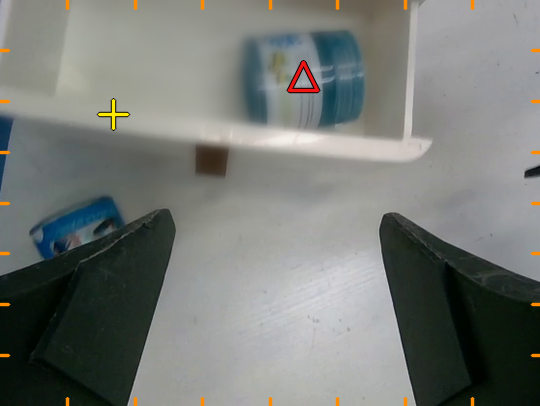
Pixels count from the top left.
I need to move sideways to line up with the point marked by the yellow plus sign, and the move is 8.9 cm left.
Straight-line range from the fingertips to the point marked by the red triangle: 10.8 cm.
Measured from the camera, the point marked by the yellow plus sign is 20.2 cm away.
